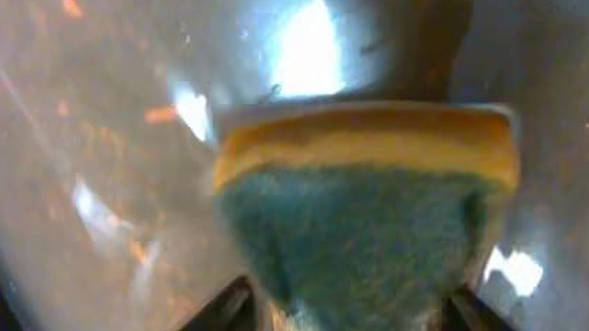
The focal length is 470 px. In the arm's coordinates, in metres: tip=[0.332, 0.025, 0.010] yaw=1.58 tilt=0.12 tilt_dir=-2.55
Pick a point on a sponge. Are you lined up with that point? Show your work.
Sponge: pixel (365, 219)
Going straight down, the gripper lands at: (345, 300)
Gap right in the picture: about 0.003 m
Gap up in the picture: about 0.024 m
Picture right, in the arm's axes = (cos(yaw), sin(yaw)) = (cos(1.58), sin(1.58)) = (-0.009, 1.000)
Picture up, in the arm's axes = (-sin(yaw), cos(yaw)) = (-1.000, -0.009)
Move = gap right * picture right + gap up * picture up = 0.003 * (-0.009, 1.000) + 0.024 * (-1.000, -0.009) = (-0.024, 0.003) m
Target = tip + move = (0.332, 0.025) + (-0.024, 0.003) = (0.308, 0.028) m
Length of the move = sqrt((-0.024)^2 + 0.003^2) = 0.024 m
Lined up (within 0.02 m)? 0.024 >= 0.02, so no
